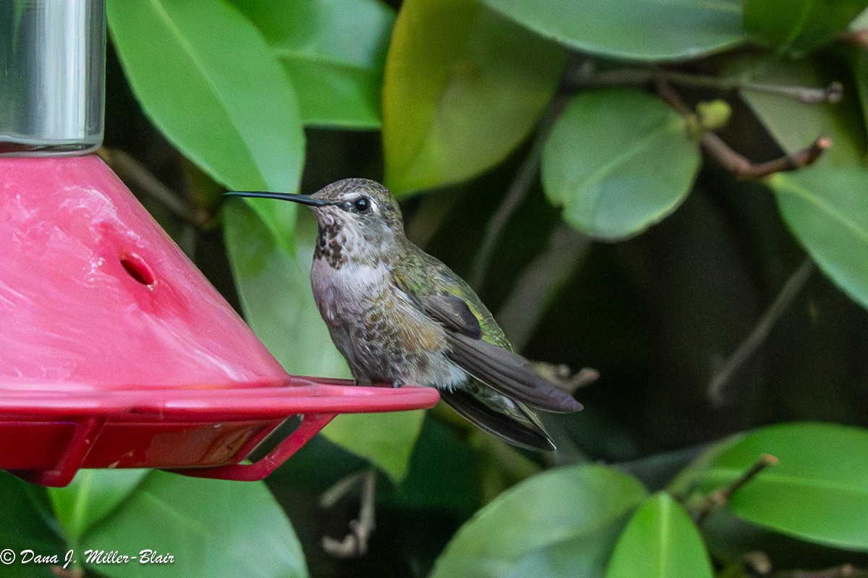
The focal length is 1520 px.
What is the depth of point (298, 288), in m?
0.39
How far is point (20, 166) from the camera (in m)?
0.28
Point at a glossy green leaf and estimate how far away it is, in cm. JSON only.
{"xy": [307, 330], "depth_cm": 39.0}
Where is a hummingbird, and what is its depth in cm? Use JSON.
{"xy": [417, 317], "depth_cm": 33.2}
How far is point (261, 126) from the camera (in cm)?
36.3
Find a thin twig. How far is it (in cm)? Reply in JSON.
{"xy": [712, 83], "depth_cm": 42.7}
